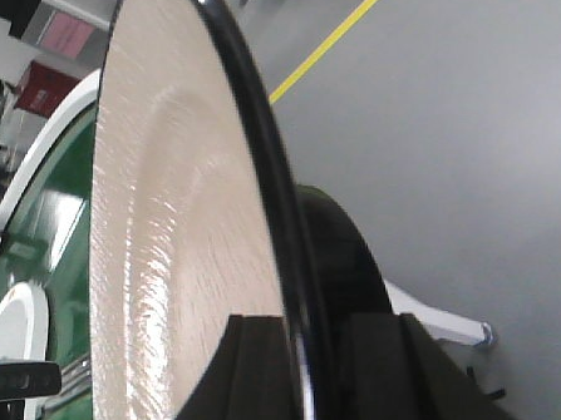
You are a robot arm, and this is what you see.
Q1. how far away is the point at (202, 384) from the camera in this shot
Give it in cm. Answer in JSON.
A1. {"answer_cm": 9.3}

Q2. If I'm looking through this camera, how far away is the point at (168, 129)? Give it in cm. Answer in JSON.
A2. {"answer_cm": 21.3}

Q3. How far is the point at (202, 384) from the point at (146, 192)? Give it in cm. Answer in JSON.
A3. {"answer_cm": 15.2}

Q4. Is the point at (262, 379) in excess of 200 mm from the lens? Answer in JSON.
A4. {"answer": false}

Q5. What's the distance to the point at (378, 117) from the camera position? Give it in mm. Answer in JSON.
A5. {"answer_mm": 1931}

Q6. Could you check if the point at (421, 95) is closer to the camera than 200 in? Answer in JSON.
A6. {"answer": true}

